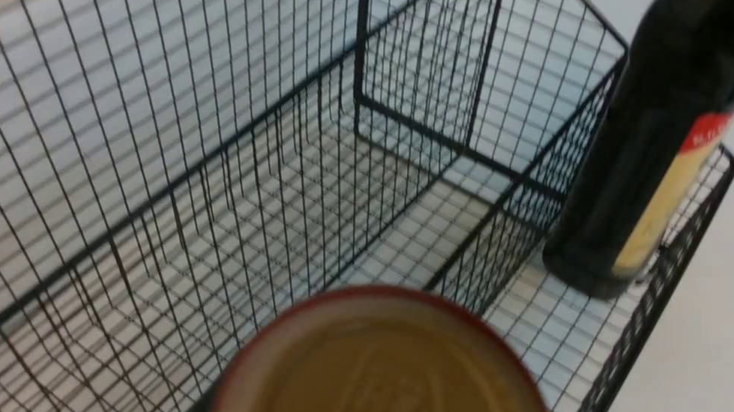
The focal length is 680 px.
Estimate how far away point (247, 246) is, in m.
0.477
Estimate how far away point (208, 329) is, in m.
0.424
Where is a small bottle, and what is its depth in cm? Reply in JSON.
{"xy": [718, 28], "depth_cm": 24.8}
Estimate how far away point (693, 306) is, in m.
0.459
